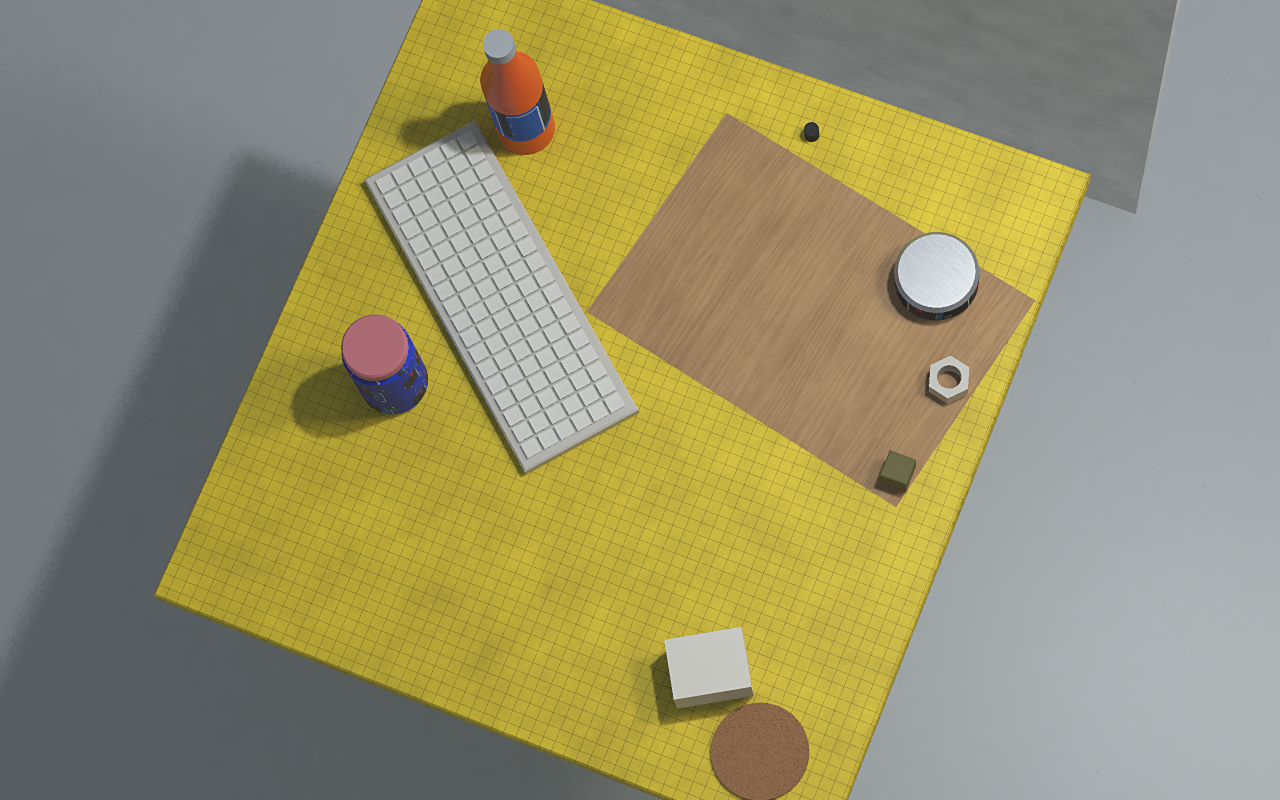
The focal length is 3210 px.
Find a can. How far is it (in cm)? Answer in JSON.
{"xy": [936, 276], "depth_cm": 320.1}
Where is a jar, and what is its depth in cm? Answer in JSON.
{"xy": [384, 364], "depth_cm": 312.4}
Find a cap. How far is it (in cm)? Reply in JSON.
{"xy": [811, 132], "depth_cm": 327.2}
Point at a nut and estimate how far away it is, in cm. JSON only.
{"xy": [953, 367], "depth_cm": 319.5}
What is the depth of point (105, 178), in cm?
420.6
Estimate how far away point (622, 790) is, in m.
3.93
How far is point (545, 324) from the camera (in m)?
3.24
